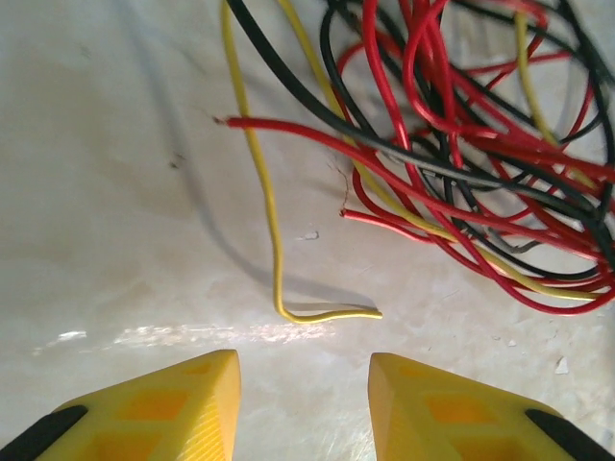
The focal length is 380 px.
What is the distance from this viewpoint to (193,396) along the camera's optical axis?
0.069 m

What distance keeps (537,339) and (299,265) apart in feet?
0.578

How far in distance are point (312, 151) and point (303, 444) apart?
0.127 meters

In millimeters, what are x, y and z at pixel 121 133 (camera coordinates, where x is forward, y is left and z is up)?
(114, 54, 30)

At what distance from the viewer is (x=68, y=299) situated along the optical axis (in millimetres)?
116

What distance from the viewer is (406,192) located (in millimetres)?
134

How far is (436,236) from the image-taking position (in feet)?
0.532

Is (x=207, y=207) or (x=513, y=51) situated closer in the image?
(x=207, y=207)

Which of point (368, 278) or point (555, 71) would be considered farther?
point (555, 71)

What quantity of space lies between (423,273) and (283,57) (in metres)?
0.113

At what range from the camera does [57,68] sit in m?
0.104

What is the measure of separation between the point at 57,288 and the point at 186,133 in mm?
63

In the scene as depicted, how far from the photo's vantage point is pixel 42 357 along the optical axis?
116 mm

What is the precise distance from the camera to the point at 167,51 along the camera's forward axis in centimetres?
11.5

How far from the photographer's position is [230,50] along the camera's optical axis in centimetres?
12.3

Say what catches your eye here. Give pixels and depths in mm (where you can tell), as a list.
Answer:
- worktop (97,192): 114 mm
- cables (461,173)

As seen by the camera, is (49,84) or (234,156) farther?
(234,156)

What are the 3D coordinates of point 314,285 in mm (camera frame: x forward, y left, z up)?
(154, -6, -21)
